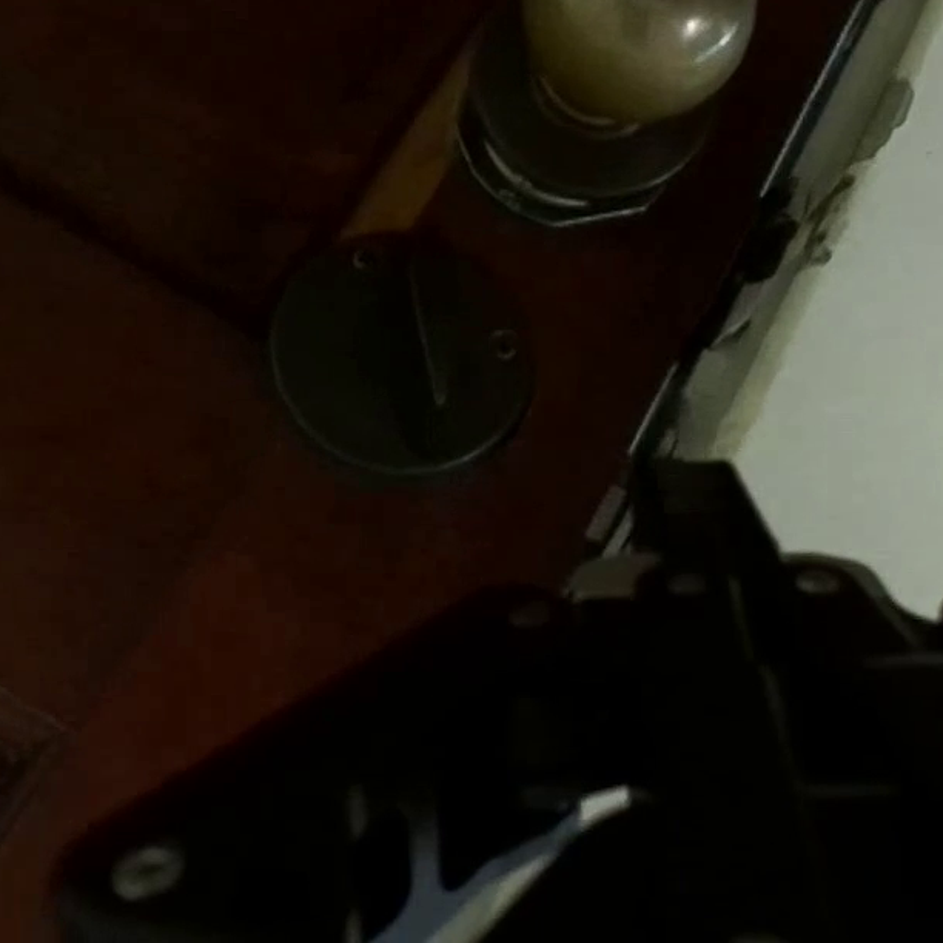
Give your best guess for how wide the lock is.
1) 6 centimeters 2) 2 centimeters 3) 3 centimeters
1)
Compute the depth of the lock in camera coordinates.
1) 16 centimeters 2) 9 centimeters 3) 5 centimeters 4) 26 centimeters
4)
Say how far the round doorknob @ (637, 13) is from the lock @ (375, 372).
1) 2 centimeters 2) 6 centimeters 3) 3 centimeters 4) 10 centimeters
4)
